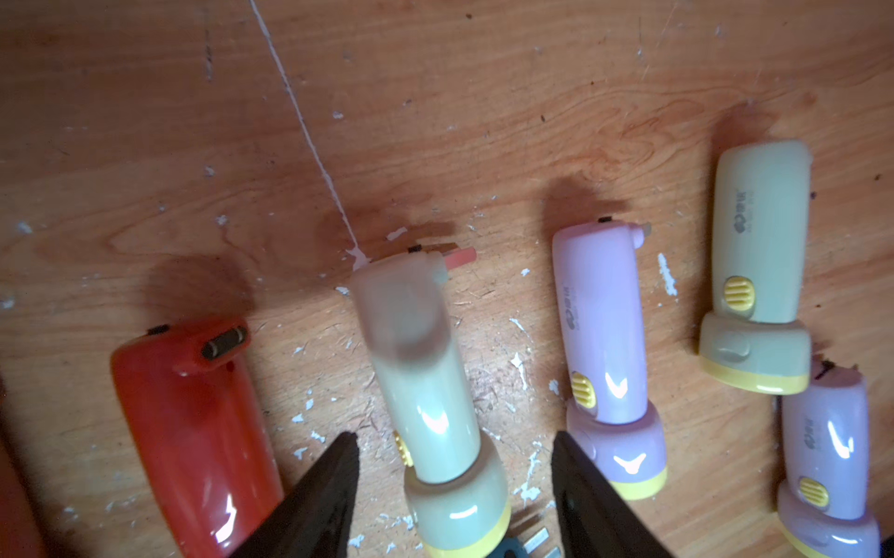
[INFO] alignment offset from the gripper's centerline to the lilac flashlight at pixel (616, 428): right: 8 centimetres, then down: 4 centimetres
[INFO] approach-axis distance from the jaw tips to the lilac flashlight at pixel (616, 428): 4 centimetres
